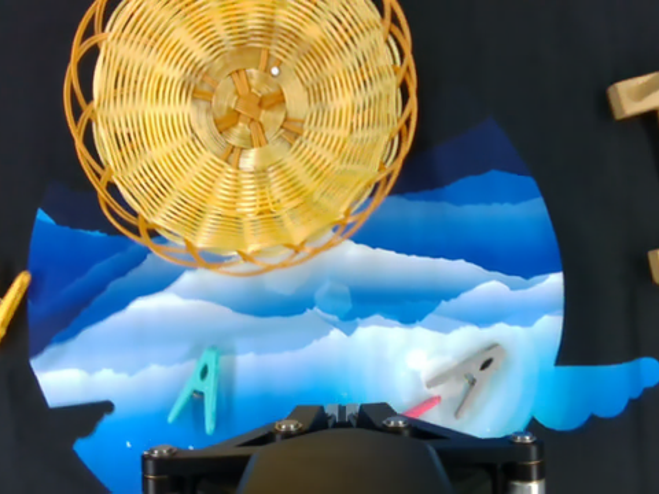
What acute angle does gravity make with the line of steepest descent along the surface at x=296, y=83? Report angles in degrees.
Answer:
approximately 89 degrees
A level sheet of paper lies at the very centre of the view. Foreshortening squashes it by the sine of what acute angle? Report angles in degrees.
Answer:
approximately 87 degrees
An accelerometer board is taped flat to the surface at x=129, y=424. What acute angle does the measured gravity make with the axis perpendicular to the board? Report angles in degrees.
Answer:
approximately 0 degrees
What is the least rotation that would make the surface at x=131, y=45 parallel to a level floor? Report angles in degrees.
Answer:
approximately 30 degrees
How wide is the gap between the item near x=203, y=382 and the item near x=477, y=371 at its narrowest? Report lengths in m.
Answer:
approximately 0.140m
